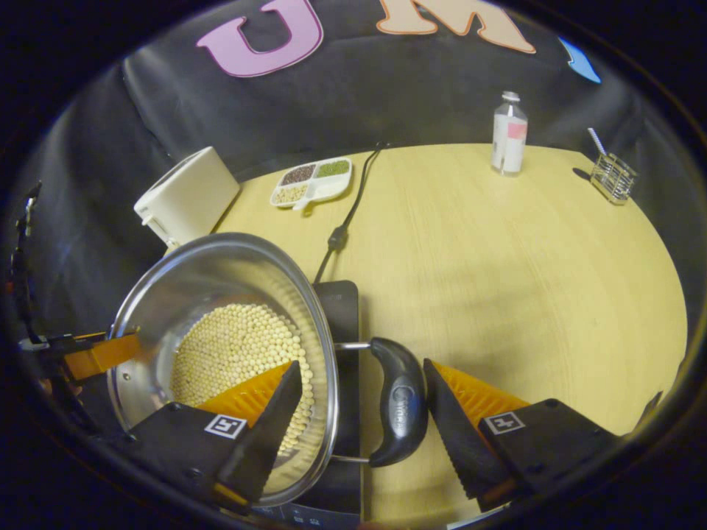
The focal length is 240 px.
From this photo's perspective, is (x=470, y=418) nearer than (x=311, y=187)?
Yes

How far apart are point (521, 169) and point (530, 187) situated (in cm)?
7.4

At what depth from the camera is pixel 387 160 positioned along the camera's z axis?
0.48m

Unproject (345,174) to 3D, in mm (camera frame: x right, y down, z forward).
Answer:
(-16, -202, 437)

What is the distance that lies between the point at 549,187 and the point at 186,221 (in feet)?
2.31

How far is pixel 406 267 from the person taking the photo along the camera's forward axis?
0.970 ft

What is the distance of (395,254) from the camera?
1.029 ft

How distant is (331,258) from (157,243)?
1.939ft

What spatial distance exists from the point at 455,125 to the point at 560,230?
0.38 meters

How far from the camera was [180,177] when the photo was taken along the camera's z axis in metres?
0.33

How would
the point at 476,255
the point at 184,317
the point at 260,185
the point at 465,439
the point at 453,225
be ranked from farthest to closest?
1. the point at 260,185
2. the point at 453,225
3. the point at 476,255
4. the point at 184,317
5. the point at 465,439

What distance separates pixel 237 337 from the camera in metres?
0.21

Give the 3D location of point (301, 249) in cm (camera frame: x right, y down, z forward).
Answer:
(-7.9, -2.8, 35.7)

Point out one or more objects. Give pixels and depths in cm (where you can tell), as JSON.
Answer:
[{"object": "pot", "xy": [219, 272], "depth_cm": 21.5}, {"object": "wire basket", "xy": [613, 177]}, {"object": "small bottle", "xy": [508, 132], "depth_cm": 28.5}, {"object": "wooden table", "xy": [513, 258], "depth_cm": 26.1}]

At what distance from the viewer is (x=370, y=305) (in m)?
0.28

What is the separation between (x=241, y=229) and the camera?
43.4 centimetres

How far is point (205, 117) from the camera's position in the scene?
0.41m

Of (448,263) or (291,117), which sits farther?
(291,117)
